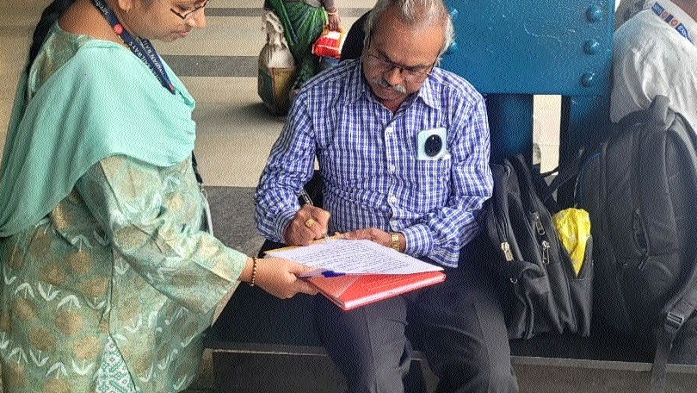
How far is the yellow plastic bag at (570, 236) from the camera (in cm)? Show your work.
Edge pixels: (553, 214), (580, 273)
Actual size ≈ 14.8 cm
Apparent size = √((580 − 553)² + (273 − 214)²) = 65 px
Focal length ≈ 810 px
Depth = focal length × actual size ÷ apparent size = 810 × 14.8 ÷ 65 = 184.4 cm
